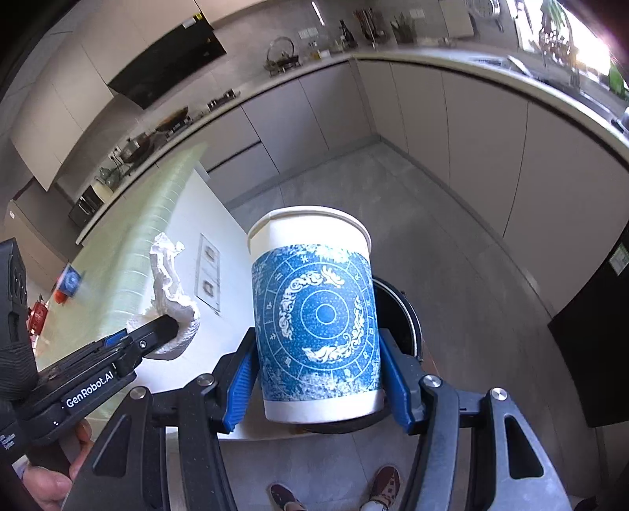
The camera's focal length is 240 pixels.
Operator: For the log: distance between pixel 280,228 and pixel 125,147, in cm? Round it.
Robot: Estimated: 235 cm.
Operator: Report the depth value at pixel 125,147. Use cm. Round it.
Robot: I'd estimate 140 cm.
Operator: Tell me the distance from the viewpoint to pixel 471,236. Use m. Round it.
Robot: It's 1.05 m away.
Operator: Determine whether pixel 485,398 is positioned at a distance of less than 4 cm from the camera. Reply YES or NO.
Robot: NO
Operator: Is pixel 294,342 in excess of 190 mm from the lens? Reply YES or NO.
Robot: NO
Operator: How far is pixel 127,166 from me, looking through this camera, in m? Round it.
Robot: Somewhere near 1.68 m.
